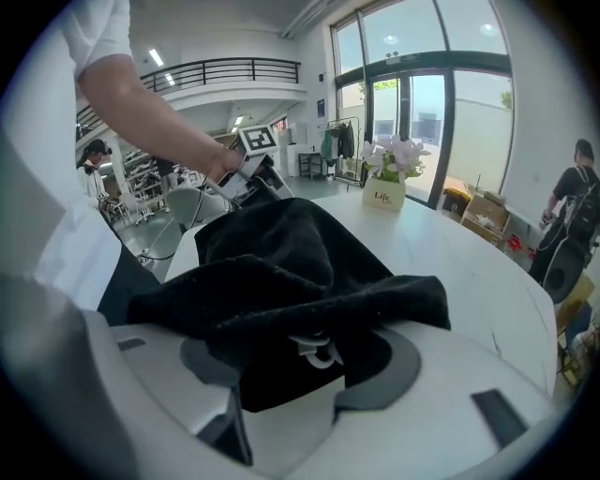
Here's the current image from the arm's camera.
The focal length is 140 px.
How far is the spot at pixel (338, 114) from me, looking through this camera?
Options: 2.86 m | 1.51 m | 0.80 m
2.86 m
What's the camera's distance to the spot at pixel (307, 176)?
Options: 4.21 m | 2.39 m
4.21 m
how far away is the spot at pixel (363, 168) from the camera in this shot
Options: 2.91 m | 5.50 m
2.91 m
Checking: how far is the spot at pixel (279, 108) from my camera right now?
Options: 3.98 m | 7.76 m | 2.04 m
3.98 m
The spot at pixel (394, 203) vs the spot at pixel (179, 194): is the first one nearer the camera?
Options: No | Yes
Yes
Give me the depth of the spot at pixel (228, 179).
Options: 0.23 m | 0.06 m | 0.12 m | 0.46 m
0.23 m
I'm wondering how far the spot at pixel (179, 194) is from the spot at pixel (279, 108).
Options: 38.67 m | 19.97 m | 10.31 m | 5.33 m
5.33 m
